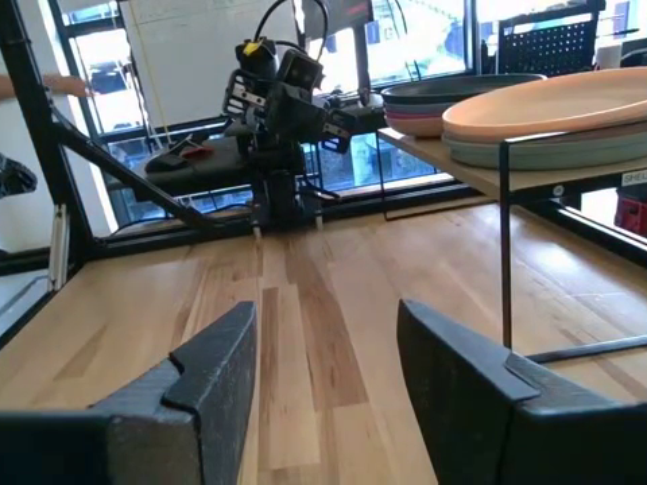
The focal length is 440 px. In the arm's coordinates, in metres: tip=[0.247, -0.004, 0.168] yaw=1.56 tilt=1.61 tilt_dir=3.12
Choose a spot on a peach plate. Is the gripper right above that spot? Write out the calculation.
Peach plate: at (604, 99)
Going straight down, the gripper lands: below the image
Gap right in the image ≈ 0.286 m
Gap up in the image ≈ 0.325 m
Image right, in the arm's axes = (cos(yaw), sin(yaw)) = (cos(1.56), sin(1.56)) = (0.011, 1.000)
Image up, in the arm's axes = (-sin(yaw), cos(yaw)) = (-1.000, 0.011)
Move = gap right * image right + gap up * image up = 0.286 * (0.011, 1.000) + 0.325 * (-1.000, 0.011) = (-0.322, 0.290) m
New position = tip + move = (0.247, -0.004) + (-0.322, 0.290) = (-0.075, 0.286) m
Length of the move = sqrt((-0.322)^2 + 0.290^2) = 0.433 m
Lined up (within 0.02 m)? 0.433 >= 0.02, so no
